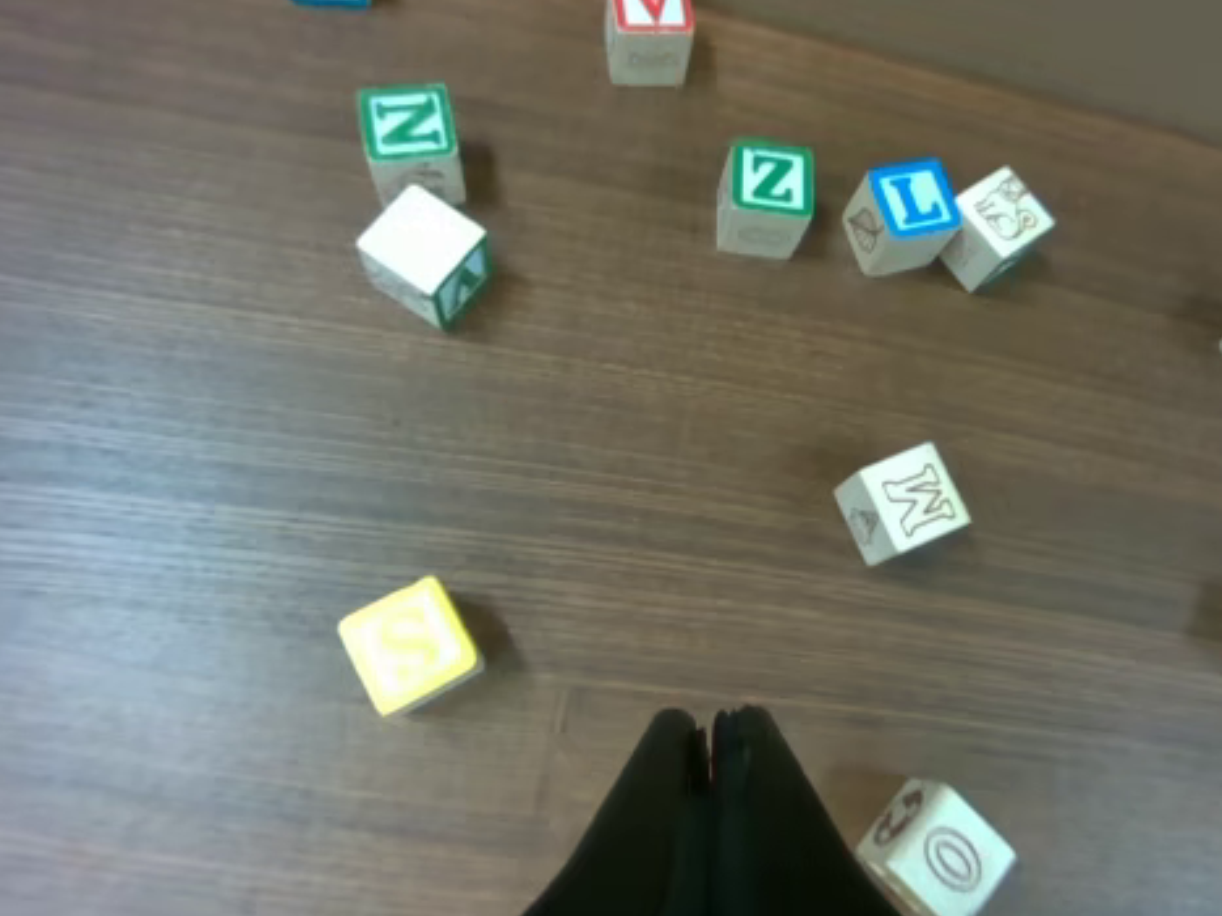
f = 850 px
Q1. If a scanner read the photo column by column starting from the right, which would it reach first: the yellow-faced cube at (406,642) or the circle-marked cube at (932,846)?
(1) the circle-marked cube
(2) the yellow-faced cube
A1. (1) the circle-marked cube

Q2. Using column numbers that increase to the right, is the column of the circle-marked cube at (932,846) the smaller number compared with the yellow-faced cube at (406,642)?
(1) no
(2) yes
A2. (1) no

